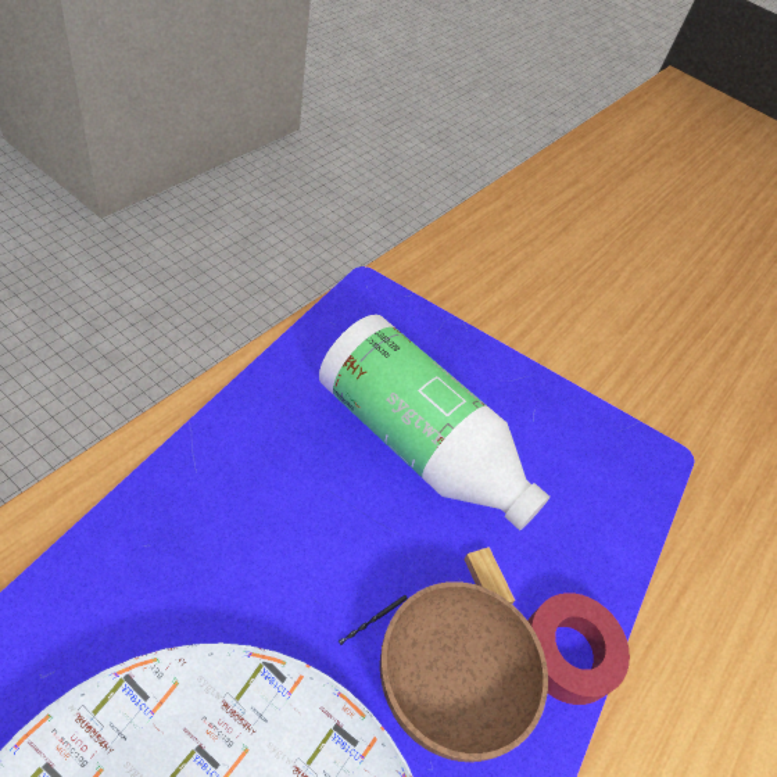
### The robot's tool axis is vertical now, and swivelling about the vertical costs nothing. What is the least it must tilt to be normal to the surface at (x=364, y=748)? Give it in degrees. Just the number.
35

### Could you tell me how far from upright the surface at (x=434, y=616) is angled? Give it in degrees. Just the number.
37

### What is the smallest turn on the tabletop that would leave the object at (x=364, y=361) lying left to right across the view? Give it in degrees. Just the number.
45

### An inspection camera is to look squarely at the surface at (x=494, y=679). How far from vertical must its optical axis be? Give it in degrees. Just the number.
2

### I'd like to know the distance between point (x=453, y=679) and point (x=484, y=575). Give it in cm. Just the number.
6.9

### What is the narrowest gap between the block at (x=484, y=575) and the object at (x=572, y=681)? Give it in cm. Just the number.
1.3

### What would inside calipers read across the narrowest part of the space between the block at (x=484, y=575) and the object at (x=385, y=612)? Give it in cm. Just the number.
4.8

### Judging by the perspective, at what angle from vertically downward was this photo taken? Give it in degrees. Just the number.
39

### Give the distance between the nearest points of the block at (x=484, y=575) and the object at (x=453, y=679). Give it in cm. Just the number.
1.1

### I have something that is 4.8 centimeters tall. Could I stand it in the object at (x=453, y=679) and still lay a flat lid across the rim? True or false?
False.

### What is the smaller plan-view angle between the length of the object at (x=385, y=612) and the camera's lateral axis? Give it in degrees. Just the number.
37

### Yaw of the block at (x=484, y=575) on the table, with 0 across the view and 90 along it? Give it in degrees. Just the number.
69

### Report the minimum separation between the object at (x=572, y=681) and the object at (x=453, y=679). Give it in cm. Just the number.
0.5

